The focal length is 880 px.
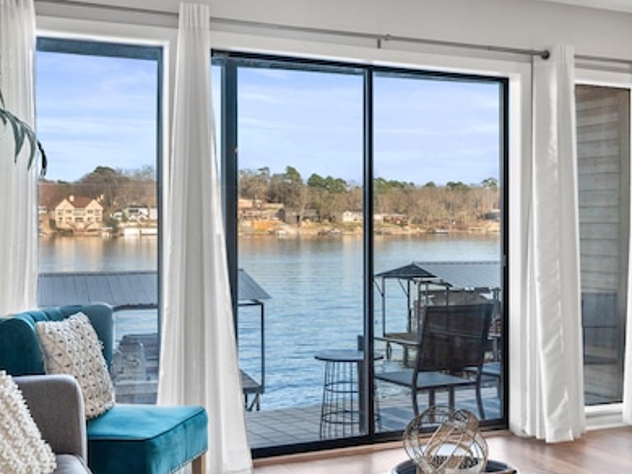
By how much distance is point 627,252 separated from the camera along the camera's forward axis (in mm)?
5414

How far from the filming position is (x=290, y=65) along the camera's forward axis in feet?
14.9

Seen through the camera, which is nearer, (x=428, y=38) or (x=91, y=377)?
(x=91, y=377)

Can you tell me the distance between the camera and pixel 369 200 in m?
4.73

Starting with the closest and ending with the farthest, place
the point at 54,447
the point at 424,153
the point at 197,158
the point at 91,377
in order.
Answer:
the point at 54,447, the point at 91,377, the point at 197,158, the point at 424,153

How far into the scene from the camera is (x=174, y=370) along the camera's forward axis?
13.4 ft

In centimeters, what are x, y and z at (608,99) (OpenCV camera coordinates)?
(182, -85, 540)

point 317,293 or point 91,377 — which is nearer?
point 91,377

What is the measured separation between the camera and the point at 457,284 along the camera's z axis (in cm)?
501

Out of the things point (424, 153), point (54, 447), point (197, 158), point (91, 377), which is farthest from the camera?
point (424, 153)

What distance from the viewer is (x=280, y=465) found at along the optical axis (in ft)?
14.5

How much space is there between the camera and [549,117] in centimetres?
492

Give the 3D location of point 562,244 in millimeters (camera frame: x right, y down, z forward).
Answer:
(1395, 41, 4925)

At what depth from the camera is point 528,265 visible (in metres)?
4.98

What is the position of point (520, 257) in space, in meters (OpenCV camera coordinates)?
(1.17, 0.12, 4.99)

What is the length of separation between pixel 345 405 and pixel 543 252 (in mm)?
1403

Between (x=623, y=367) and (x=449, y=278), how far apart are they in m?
1.41

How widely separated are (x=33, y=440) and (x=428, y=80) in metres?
3.14

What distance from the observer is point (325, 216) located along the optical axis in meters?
4.67

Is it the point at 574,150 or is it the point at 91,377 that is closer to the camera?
the point at 91,377

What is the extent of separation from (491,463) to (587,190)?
3.06 metres

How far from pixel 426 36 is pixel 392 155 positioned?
67 centimetres

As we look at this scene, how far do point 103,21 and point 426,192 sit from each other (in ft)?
6.42
